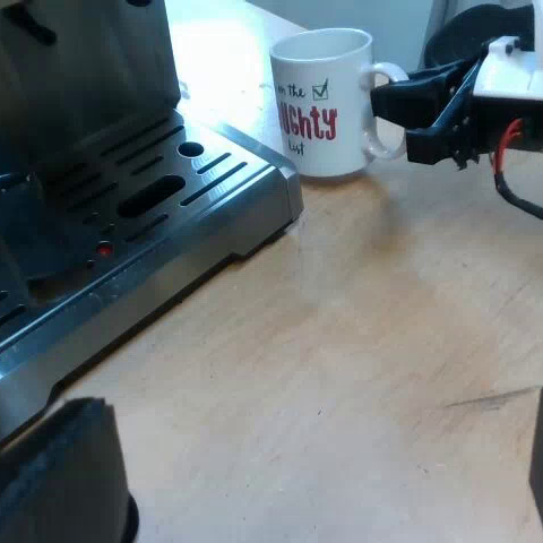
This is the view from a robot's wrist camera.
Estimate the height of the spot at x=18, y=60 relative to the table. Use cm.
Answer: 13.4 cm.
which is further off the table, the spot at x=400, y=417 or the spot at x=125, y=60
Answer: The spot at x=125, y=60.
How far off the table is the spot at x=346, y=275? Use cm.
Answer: 0.0 cm.
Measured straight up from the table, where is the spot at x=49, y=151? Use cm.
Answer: 6.6 cm.
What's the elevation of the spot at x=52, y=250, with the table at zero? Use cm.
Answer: 19.1 cm.
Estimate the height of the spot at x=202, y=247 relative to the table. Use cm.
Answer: 4.3 cm.
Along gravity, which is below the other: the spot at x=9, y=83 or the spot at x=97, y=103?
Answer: The spot at x=97, y=103.
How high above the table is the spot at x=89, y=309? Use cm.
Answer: 5.1 cm.
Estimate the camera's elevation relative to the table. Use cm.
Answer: 35.7 cm.
